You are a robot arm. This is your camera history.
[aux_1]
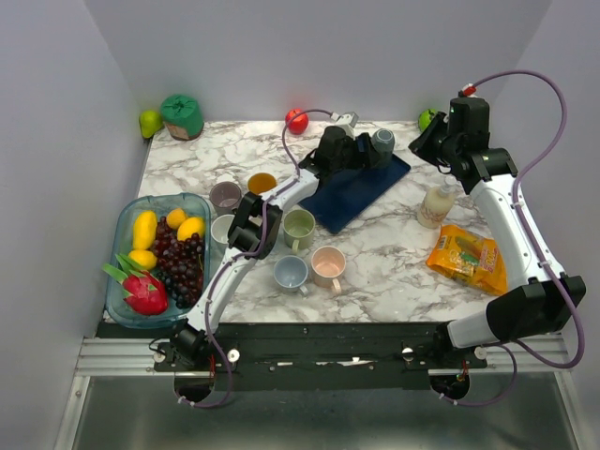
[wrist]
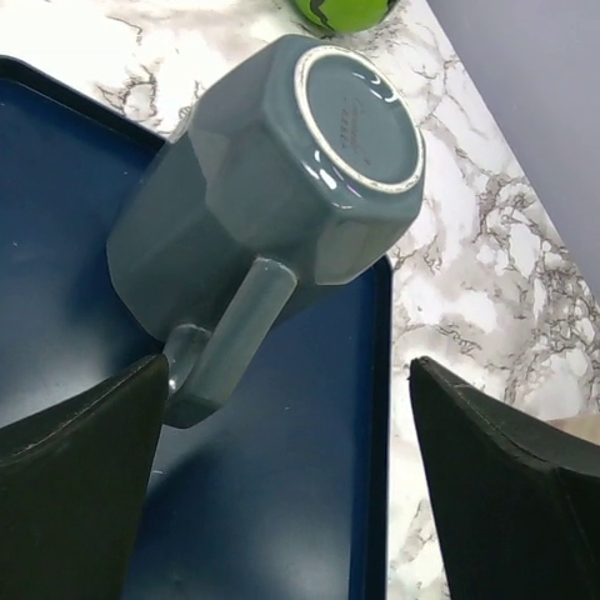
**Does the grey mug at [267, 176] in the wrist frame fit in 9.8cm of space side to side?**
Yes.

